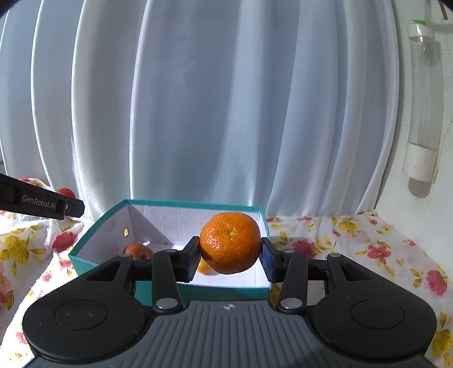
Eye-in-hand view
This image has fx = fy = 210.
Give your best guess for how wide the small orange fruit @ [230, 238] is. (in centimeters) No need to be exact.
about 4 centimeters
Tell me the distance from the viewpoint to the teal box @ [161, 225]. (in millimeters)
about 430 millimeters
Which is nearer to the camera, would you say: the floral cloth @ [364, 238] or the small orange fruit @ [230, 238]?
the small orange fruit
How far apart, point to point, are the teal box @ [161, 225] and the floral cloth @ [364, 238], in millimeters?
about 507 millimeters
